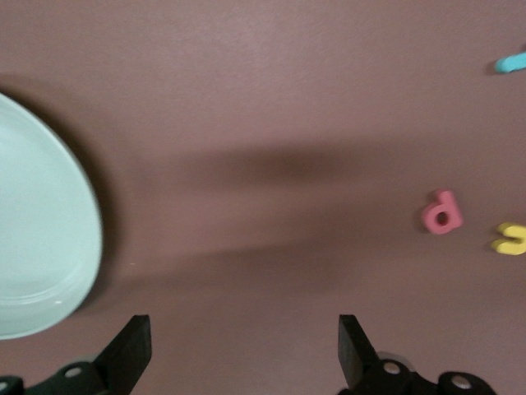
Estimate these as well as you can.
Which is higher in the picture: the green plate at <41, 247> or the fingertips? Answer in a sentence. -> In the picture, the green plate at <41, 247> appears higher than the fingertips.
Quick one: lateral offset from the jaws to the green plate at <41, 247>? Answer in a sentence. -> The lateral move that lines the hand up with the green plate at <41, 247> is 16.6cm to the left.
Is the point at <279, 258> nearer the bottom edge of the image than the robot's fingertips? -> No.
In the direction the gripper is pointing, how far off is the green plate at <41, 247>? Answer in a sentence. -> In the gripper's forward direction, the gap from the tips to the green plate at <41, 247> measures 8.6cm.
